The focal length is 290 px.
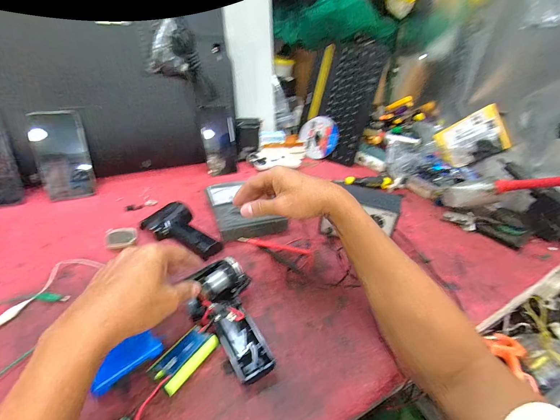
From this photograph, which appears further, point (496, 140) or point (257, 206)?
point (496, 140)

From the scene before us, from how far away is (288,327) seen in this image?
354mm

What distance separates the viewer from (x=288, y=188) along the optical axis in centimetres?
34.7

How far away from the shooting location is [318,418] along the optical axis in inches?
10.84

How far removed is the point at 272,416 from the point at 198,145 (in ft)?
1.84

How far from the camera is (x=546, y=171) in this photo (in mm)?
574

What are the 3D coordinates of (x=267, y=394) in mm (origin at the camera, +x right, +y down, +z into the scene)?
(-12, 187, 290)

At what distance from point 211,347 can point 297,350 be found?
97mm

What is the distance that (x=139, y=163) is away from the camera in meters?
0.63

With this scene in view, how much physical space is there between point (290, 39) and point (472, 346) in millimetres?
819

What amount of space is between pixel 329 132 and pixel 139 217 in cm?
51.1

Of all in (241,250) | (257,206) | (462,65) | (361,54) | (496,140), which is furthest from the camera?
(462,65)

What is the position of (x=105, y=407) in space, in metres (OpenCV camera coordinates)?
(-0.158, 0.179, 0.259)

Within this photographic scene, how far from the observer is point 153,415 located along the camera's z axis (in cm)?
26.3

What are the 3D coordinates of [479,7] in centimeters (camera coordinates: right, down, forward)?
(50.3, -51.0, 72.1)

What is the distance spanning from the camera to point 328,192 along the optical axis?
1.099ft

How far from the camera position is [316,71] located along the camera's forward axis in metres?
0.78

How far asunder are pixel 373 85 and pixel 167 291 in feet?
2.21

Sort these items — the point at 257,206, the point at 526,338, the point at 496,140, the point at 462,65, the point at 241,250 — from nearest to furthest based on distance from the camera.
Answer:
the point at 257,206 → the point at 241,250 → the point at 526,338 → the point at 496,140 → the point at 462,65

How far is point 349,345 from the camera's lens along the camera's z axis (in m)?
0.34

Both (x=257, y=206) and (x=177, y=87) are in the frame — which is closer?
(x=257, y=206)

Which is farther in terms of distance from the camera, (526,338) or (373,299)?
(526,338)

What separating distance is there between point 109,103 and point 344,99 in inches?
21.19
